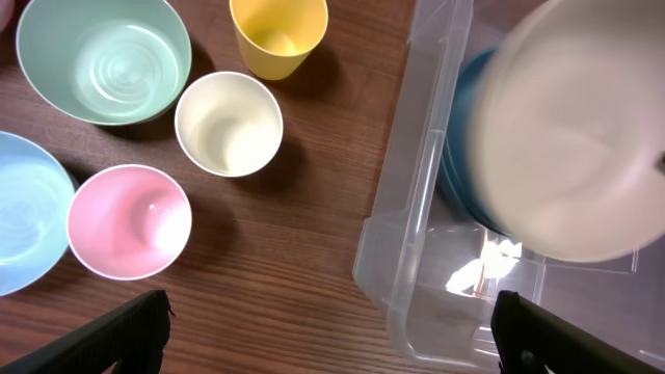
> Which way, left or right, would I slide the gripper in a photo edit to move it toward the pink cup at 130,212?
Left
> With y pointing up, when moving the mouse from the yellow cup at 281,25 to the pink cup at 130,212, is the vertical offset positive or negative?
Negative
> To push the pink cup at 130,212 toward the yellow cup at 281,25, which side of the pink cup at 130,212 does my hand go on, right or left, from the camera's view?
Left
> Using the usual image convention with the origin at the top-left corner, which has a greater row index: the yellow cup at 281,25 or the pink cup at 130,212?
The pink cup
